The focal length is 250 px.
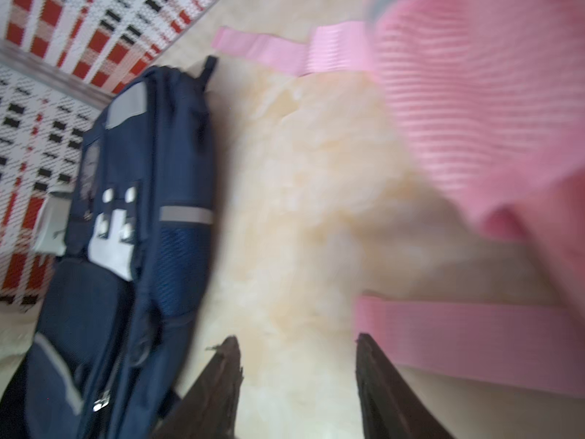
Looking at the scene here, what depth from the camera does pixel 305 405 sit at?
13.6cm

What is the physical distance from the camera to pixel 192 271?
0.622 feet

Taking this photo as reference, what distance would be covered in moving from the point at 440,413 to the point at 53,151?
81.4cm

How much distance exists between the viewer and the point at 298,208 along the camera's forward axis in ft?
0.559

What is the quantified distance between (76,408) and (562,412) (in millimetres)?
308

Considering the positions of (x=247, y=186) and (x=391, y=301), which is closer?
(x=391, y=301)

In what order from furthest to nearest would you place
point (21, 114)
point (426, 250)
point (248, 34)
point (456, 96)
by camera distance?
point (21, 114)
point (248, 34)
point (426, 250)
point (456, 96)

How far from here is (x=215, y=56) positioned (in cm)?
29.7

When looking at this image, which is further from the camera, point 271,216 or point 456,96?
point 271,216

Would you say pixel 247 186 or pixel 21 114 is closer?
pixel 247 186

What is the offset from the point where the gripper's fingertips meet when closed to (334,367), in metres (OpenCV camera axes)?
(0.022, 0.023, 0.036)

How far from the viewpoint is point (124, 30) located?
18.23 inches

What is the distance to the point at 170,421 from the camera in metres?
0.063

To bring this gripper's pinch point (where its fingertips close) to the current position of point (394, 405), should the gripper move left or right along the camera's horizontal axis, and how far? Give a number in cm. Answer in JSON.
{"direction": "right", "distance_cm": 2.7}

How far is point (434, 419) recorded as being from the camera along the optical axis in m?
0.061

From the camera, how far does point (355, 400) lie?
12.2cm

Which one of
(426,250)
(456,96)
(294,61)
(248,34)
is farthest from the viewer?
(248,34)

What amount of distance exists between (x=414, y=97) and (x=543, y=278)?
80mm

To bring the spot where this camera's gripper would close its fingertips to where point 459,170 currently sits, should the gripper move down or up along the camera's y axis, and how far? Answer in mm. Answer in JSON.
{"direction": "up", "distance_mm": 64}

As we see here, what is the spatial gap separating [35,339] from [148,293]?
0.283m

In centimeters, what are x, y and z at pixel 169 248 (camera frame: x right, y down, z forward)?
(-9.4, 2.1, 18.8)

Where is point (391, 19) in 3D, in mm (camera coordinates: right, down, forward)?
(36, -67, 89)

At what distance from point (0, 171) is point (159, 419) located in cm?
64.6

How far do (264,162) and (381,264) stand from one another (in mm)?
120

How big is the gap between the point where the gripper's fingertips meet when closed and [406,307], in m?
0.059

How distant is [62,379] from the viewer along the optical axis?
0.794 ft

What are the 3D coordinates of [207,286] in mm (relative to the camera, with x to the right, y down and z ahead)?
(-72, 53, 209)
